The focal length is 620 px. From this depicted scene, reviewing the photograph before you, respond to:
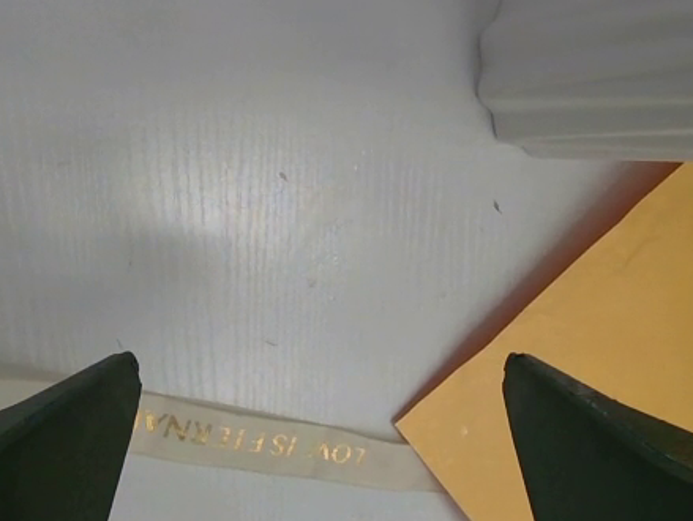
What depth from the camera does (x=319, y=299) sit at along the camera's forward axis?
0.26 meters

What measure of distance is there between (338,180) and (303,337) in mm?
66

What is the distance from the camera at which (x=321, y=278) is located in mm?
257

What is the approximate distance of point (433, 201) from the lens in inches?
10.97

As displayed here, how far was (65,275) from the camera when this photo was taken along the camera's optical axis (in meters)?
0.21

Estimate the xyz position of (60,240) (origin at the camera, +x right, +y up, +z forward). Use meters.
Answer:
(-0.097, 0.007, 0.207)

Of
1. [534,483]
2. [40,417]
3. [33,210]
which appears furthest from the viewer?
[33,210]

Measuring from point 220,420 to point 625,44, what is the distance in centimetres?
20.2

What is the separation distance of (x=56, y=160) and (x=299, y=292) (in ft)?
0.34

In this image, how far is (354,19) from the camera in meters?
0.25

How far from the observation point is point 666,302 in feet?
1.19

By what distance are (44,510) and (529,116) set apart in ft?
0.77

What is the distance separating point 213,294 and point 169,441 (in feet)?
0.20

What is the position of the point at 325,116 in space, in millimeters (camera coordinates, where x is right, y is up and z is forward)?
(-8, 57, 247)

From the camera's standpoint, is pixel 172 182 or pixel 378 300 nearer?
pixel 172 182

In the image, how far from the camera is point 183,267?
0.23 m

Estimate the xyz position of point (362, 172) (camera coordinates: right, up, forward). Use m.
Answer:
(0.006, 0.036, 0.259)

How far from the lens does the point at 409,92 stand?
26.4 centimetres

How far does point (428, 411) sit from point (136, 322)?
0.471 feet

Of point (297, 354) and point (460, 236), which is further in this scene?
point (460, 236)

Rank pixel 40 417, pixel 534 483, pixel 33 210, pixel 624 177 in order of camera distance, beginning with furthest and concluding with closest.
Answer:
pixel 624 177 > pixel 33 210 > pixel 534 483 > pixel 40 417

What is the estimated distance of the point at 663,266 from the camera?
35.4cm

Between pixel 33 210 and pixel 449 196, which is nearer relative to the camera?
pixel 33 210
